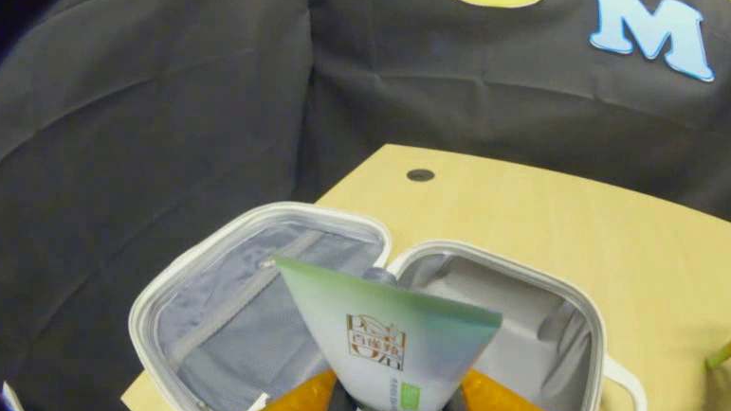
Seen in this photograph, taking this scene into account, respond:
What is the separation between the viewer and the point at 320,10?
0.992m

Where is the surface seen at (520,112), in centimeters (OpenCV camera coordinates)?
(45.9, -33.8, 80.2)

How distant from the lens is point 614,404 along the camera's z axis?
0.185 meters

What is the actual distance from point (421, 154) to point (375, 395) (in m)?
0.763

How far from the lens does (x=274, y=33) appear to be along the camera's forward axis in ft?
3.091

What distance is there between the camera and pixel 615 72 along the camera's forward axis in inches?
22.53

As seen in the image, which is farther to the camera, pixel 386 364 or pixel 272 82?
pixel 272 82

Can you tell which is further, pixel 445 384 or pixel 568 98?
pixel 568 98

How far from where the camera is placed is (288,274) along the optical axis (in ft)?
0.256

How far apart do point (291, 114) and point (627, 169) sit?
1234mm

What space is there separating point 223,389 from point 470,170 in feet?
2.236

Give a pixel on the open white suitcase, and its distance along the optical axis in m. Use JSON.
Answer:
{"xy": [170, 297], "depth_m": 0.325}

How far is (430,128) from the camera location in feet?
3.250

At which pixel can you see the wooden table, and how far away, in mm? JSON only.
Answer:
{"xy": [644, 250], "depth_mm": 367}

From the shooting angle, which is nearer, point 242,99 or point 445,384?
point 445,384

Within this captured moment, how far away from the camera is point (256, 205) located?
1.107 m

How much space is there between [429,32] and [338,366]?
1.055m

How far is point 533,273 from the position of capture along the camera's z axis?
0.278 metres

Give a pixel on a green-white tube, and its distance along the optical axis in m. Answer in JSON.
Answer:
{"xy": [388, 344], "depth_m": 0.073}

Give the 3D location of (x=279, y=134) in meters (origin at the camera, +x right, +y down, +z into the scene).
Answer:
(-0.343, -0.324, 1.140)
